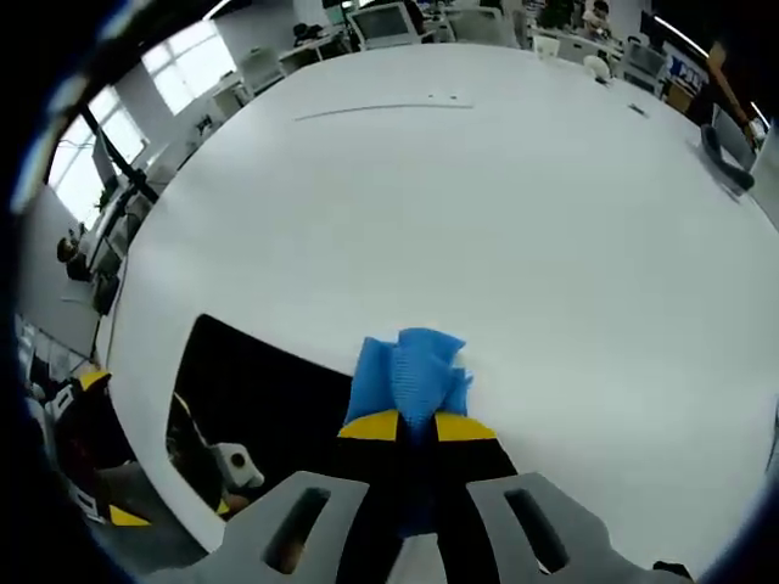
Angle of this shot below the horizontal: 61°
